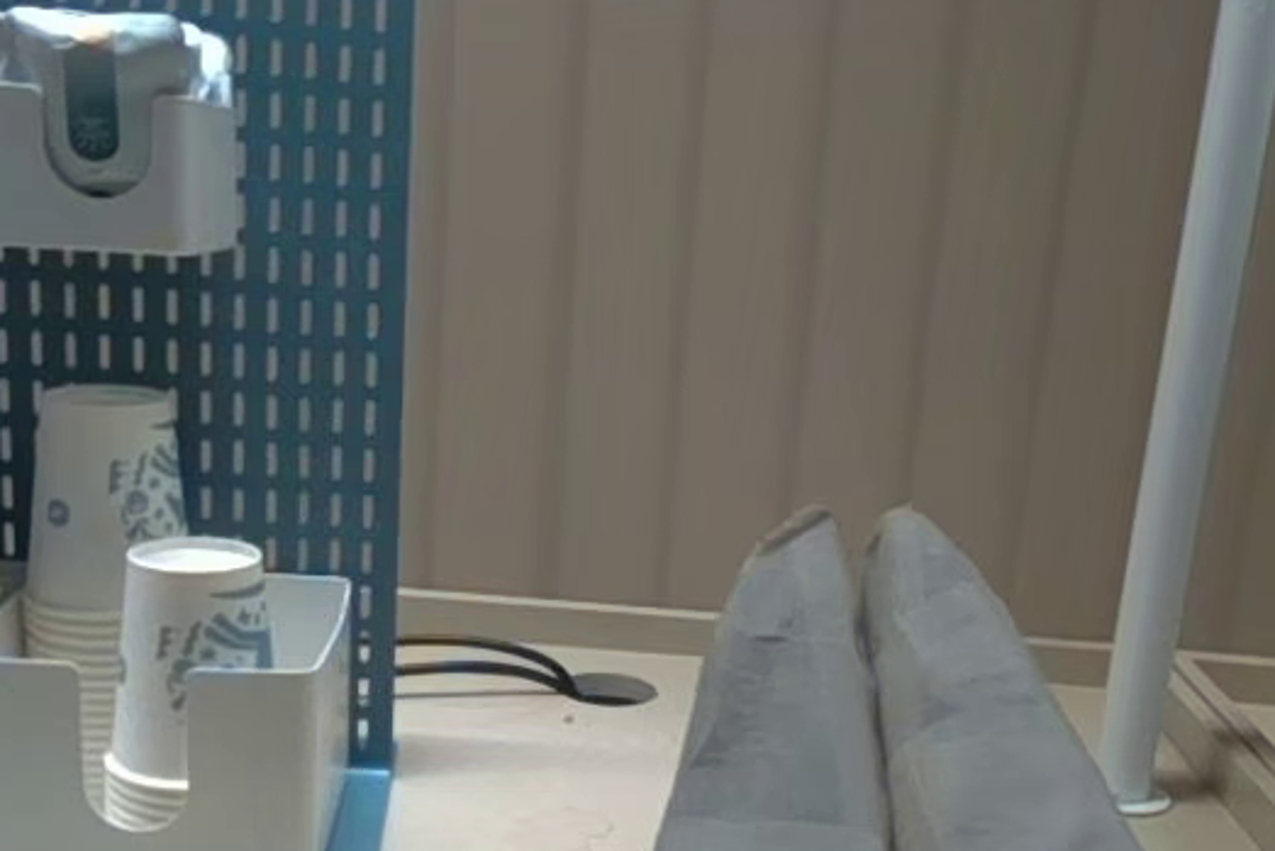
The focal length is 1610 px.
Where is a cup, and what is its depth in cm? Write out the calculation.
Location: (191, 593)
Edge pixels: (122, 654), (270, 666)
Size in the image = sqrt((270 - 122)^2 + (666 - 654)^2) = 148 px
Physical size ≈ 5.6 cm
Depth = focal length * physical size / size in the image = 1610 * 5.6 / 148 = 60.9 cm
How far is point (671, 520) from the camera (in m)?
1.020
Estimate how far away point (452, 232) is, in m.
0.953
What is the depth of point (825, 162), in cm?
95.1
